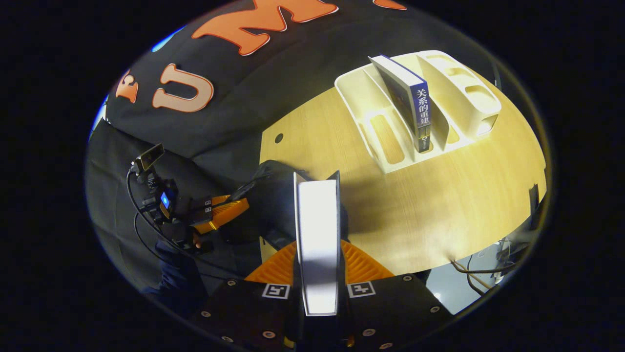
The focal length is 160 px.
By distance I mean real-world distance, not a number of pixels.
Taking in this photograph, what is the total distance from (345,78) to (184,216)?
45.3 centimetres

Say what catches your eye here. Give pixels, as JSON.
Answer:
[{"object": "pale floor", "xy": [459, 289]}]

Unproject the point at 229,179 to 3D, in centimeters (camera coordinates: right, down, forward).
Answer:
(-54.5, -0.3, 91.7)

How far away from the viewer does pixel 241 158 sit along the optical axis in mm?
961

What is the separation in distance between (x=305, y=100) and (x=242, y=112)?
0.297 meters

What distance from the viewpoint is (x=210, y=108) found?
0.525m

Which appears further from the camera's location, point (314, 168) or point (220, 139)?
point (220, 139)

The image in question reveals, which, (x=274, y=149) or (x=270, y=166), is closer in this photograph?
(x=270, y=166)

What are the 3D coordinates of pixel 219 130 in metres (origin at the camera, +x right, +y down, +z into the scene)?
(-0.498, -0.300, 0.689)

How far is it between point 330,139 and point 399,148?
23.6cm

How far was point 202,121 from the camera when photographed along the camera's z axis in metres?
0.578

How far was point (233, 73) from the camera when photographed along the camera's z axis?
38.6 cm

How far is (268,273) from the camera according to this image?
0.084 metres

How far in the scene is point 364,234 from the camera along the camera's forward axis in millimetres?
370

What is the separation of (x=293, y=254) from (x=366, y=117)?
0.461 meters

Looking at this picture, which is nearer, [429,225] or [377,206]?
[429,225]

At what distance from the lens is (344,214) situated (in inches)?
16.01

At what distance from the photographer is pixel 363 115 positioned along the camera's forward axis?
422mm
